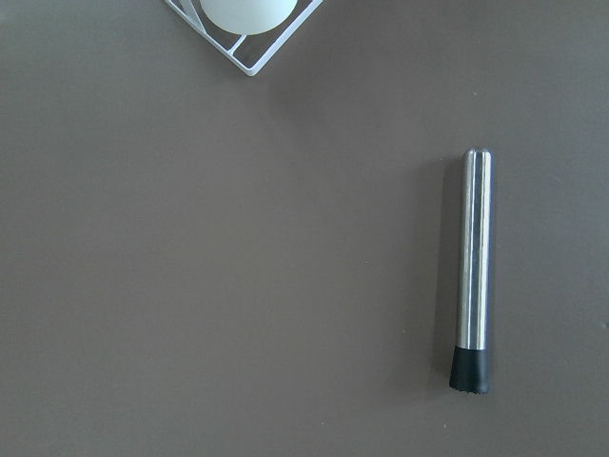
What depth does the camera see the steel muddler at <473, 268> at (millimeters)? around 381 millimeters
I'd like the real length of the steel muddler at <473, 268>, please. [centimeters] around 21.0 centimeters
